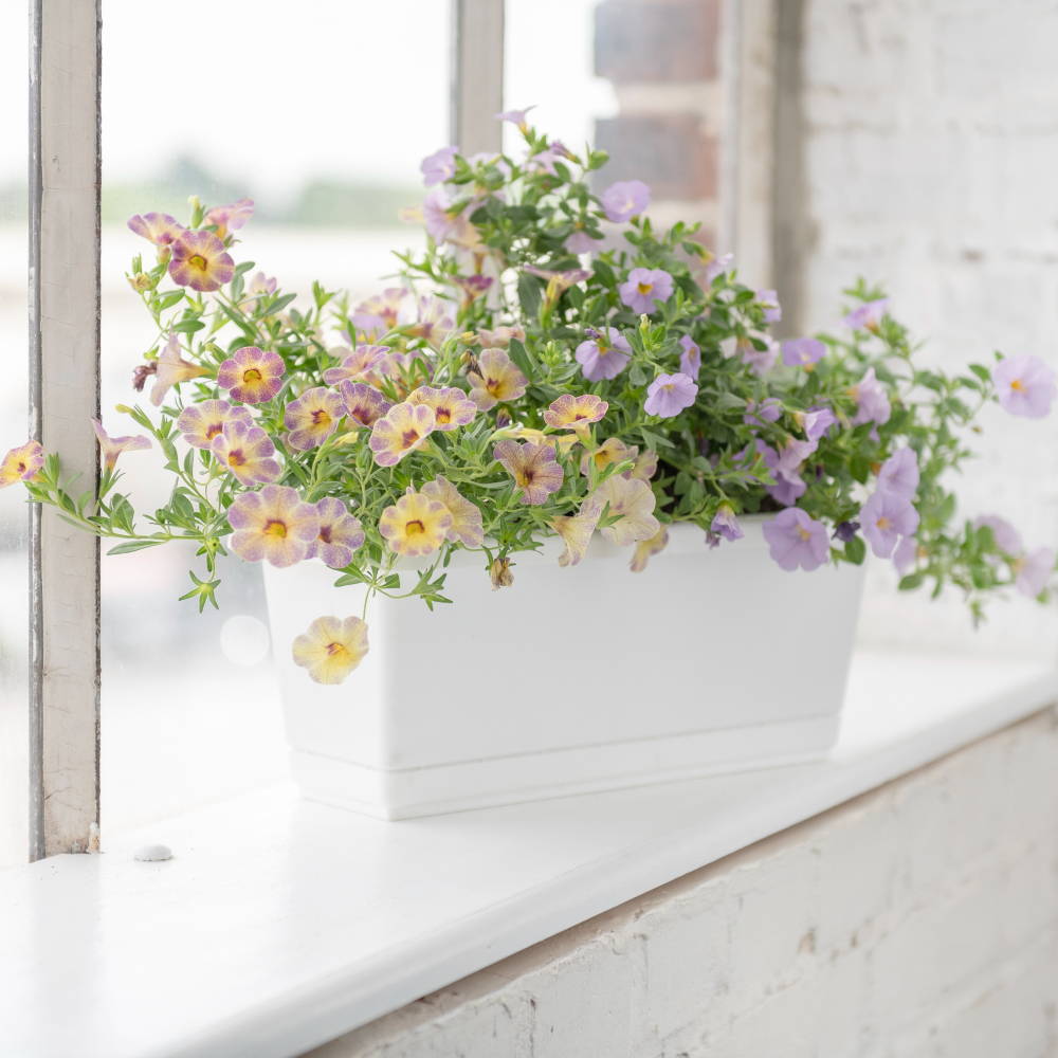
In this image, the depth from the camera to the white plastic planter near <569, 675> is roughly 89.6 cm.
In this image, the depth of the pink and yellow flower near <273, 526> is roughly 76.9 cm.
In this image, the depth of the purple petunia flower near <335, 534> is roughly 77.5 cm.
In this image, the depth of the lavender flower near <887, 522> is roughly 91.4 cm.
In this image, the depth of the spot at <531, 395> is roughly 85.9 cm.
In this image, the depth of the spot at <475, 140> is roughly 107.1 cm.
